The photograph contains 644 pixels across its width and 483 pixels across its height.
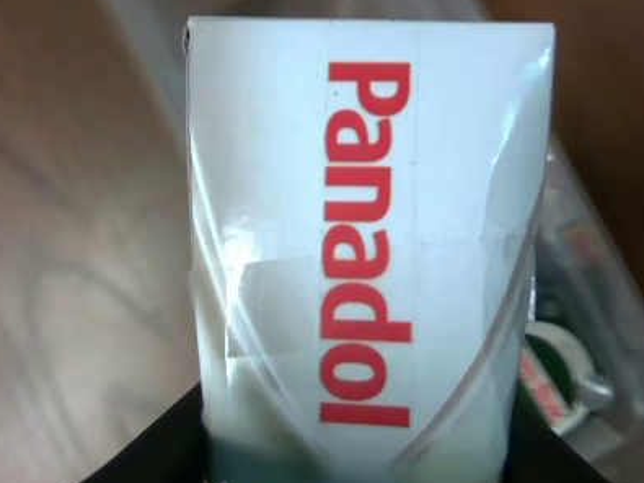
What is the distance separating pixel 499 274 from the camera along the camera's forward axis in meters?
0.067

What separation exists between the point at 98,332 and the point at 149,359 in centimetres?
3.4

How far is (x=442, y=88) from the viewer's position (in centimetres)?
6.6

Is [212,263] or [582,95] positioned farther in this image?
[582,95]

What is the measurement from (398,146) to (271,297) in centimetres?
2.6

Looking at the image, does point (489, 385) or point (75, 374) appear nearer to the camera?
point (489, 385)

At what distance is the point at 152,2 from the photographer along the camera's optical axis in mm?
319

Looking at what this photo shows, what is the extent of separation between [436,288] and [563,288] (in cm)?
26.9

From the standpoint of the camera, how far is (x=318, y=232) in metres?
0.069

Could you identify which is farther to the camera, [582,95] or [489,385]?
[582,95]

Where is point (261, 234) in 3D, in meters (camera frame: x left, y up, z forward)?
(0.008, 0.001, 0.070)

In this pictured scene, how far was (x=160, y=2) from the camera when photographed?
31.9 centimetres

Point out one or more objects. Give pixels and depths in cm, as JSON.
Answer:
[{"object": "container", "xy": [600, 338], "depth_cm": 30.2}]

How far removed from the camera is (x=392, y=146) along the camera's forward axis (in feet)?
0.219

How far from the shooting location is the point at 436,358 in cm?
6.9

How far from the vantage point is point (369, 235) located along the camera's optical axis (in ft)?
0.223

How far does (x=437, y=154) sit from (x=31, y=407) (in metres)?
0.333

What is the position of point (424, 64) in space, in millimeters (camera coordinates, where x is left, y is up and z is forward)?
(-13, 22, 66)
